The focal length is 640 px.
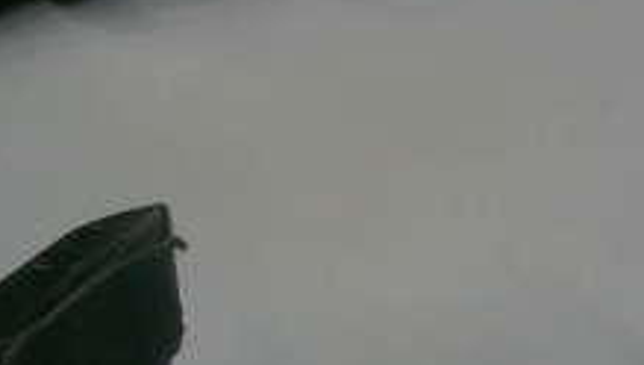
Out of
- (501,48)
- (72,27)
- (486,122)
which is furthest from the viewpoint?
(72,27)

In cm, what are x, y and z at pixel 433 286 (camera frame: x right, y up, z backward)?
(3.5, -3.2, -19.5)

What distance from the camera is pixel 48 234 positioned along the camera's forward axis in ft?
0.791

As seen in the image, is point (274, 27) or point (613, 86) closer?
point (613, 86)

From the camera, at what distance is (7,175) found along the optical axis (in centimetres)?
27.5

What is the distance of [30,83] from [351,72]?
15.7cm

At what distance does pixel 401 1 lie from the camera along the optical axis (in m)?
0.365

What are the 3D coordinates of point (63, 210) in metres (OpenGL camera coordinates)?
(-0.093, -0.010, -0.252)

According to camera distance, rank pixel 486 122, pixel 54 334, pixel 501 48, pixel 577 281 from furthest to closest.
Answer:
pixel 501 48 → pixel 486 122 → pixel 577 281 → pixel 54 334

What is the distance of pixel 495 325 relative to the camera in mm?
180

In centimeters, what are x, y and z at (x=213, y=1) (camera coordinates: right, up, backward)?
(-6.2, 10.7, -39.4)

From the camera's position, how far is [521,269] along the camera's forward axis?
0.195 meters

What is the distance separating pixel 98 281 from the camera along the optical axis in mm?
76

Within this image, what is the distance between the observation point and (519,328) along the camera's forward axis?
17.7 centimetres

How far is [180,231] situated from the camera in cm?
23.3

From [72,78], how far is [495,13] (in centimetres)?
21.9

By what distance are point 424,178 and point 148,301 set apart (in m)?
0.164

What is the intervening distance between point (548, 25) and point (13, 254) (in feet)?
0.860

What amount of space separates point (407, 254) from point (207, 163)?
3.80 inches

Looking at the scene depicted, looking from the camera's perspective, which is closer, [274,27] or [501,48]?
[501,48]

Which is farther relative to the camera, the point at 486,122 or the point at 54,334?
the point at 486,122

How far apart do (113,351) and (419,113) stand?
0.210 metres

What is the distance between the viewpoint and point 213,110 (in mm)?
295
